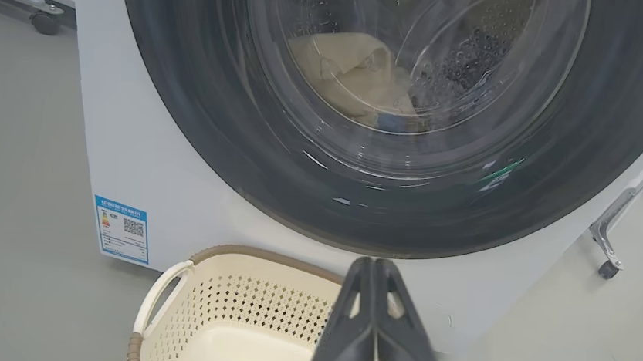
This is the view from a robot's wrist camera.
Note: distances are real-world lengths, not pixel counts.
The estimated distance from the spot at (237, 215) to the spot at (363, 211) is 174 mm.
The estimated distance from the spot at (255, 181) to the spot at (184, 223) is 154 mm.
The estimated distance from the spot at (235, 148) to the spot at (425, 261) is 278 mm.
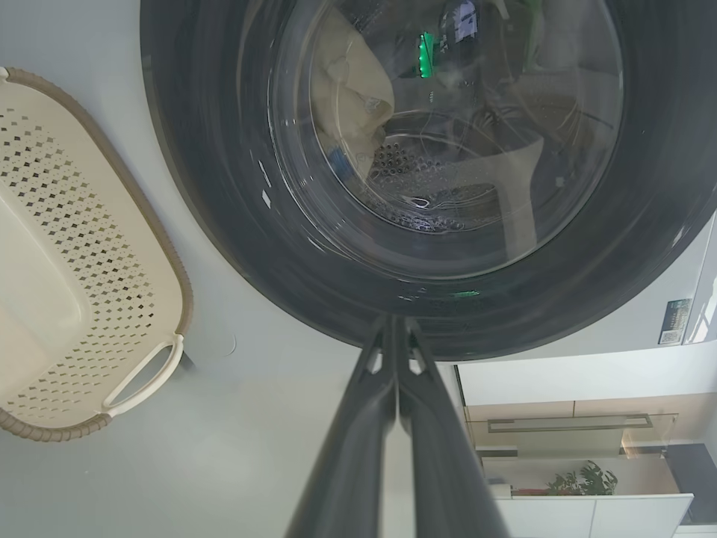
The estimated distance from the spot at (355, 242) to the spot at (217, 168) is 157 mm.
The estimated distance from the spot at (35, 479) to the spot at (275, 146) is 481 mm.
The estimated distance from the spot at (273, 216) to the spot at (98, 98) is 197 mm.
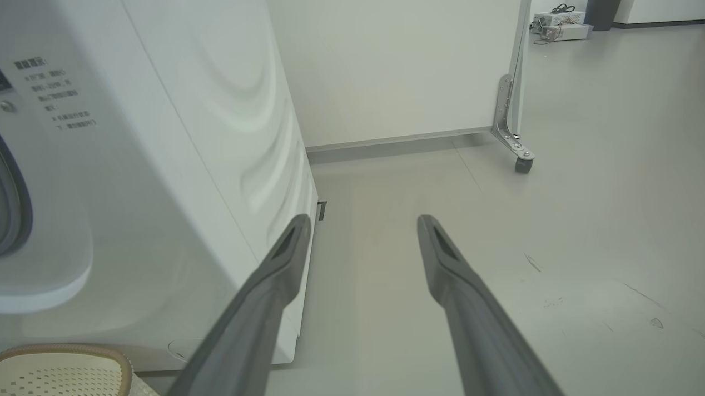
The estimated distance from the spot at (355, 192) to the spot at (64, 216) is 680 mm.
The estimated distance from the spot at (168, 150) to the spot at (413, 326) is 460 mm.
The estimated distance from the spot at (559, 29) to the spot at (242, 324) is 3702 mm.
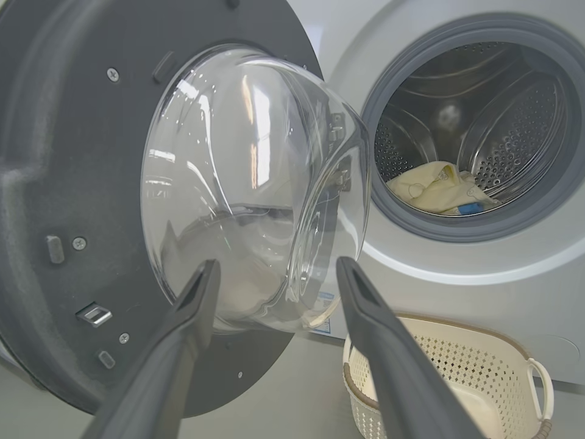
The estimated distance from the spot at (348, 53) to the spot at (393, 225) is 310 mm.
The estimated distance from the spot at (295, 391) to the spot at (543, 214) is 528 mm.
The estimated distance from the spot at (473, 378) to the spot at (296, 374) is 334 mm.
